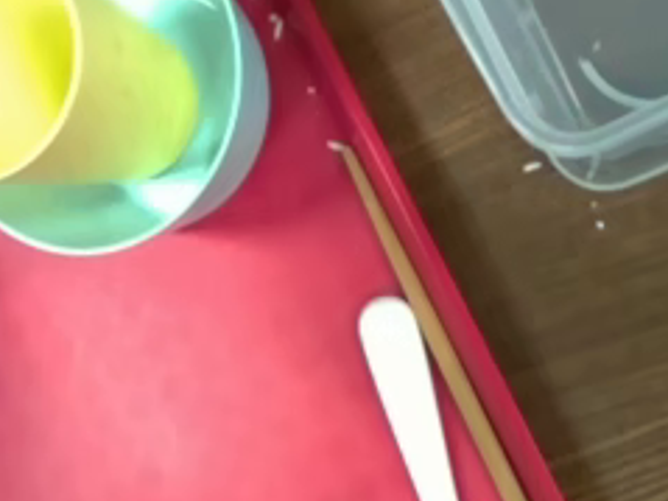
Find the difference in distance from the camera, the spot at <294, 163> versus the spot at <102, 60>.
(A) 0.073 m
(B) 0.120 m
A
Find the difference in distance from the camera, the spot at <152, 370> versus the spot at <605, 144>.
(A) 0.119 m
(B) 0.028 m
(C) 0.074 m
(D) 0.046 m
A
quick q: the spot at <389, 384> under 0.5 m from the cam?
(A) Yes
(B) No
A
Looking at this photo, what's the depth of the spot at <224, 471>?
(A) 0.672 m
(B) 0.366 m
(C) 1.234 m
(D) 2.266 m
B
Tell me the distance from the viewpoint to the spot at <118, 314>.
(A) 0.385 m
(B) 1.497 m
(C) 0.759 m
A
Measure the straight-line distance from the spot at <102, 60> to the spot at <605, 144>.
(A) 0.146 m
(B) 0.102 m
A
